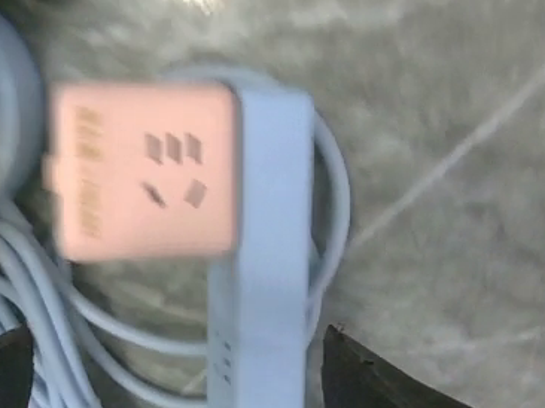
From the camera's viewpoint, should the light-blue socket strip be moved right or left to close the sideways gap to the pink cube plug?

Left

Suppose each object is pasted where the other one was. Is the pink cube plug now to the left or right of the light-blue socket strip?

Right

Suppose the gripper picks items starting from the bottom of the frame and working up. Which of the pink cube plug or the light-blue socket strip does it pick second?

The pink cube plug

